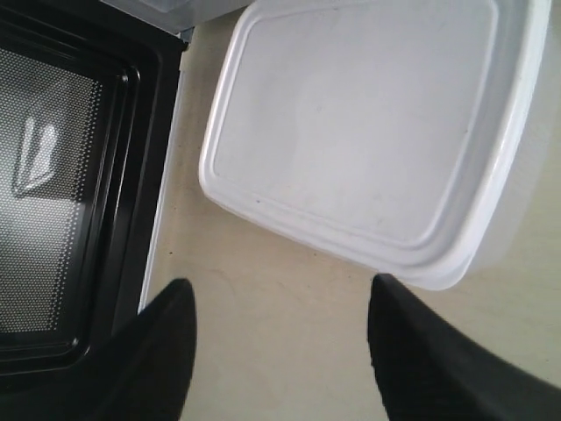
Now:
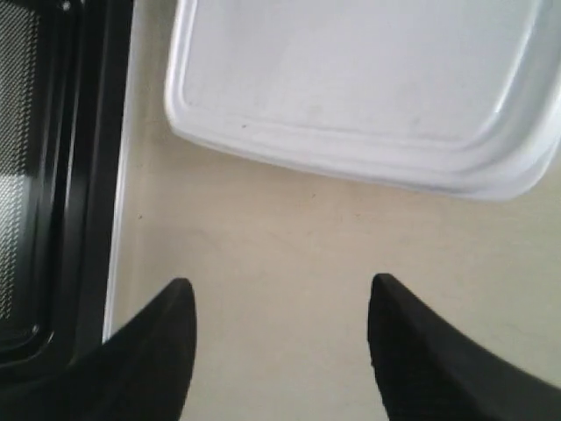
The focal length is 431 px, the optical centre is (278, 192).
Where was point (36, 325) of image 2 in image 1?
[76, 338]
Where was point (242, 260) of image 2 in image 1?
[252, 301]
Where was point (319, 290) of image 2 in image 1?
[312, 335]
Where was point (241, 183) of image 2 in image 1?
[256, 235]
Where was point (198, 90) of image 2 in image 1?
[226, 164]
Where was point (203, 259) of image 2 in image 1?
[220, 295]
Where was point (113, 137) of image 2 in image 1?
[154, 183]
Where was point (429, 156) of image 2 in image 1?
[386, 250]
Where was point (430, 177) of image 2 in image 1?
[385, 267]
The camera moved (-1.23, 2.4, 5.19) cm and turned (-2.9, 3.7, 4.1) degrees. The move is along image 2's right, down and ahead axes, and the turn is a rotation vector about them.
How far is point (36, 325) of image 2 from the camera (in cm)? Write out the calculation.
In image 1: (76, 338)
Lens distortion: small
Without the rotation = (76, 338) rotated by (2.9, -3.7, -4.1) degrees = (55, 334)
Disparity in x = 55 - 36 = 19 px
Pixels from centre = 55 - 278 = -223 px
Depth = (focal length * move right - pixels from centre * move ahead) / disparity = (431 * (-1.23) - (-223) * 5.19) / 19 = (-530.13 - (-1157.37)) / 19 = 627.24 / 19 = 33.0 cm
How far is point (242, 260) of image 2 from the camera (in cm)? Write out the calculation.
In image 1: (252, 301)
Lens distortion: small
Without the rotation = (252, 301) rotated by (2.9, -3.7, -4.1) degrees = (231, 281)
Disparity in y = 281 - 260 = 21 px
Pixels from centre = 281 - 192 = 89 px
Depth = (focal length * move down - pixels from centre * move ahead) / disparity = (431 * 2.4 - 89 * 5.19) / 21 = (1034.4 - 461.91) / 21 = 572.49 / 21 = 27.3 cm
